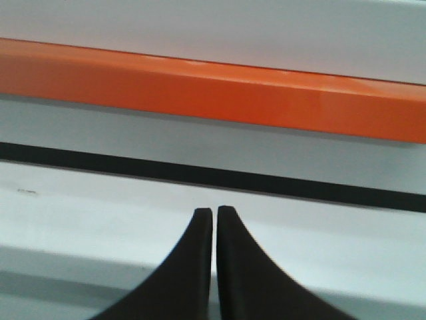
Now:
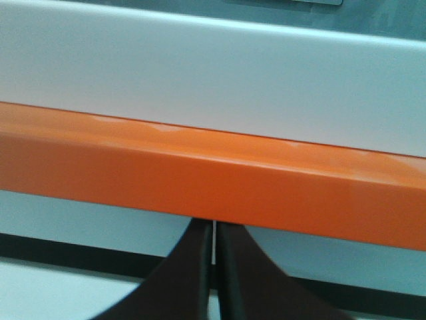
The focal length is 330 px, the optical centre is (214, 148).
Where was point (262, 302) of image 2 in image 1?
on the gripper
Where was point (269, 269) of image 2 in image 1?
on the gripper
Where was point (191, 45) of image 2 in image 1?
out of view
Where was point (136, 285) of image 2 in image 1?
[172, 184]
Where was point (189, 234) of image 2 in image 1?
on the gripper
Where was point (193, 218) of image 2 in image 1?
on the gripper
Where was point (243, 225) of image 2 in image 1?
on the gripper
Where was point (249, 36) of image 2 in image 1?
out of view
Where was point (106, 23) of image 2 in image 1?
out of view
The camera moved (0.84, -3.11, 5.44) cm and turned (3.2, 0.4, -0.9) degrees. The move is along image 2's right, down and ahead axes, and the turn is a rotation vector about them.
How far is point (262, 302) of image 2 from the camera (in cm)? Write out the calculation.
Same point in image 1: it moves with the camera, so can't triangulate
Depth by eye ≈ 6.4 cm
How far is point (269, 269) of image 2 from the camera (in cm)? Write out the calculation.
Same point in image 1: it moves with the camera, so can't triangulate
Depth by eye ≈ 7.8 cm
